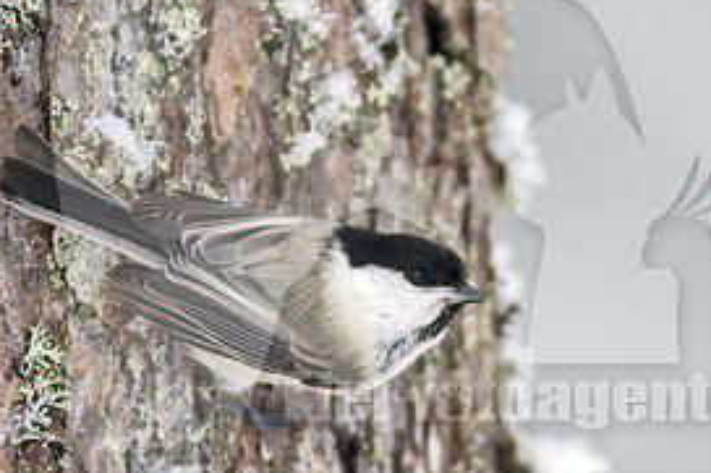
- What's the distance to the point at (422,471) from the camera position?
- 504 mm
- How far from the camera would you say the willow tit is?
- 443 mm
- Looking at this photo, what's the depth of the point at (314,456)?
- 472 mm
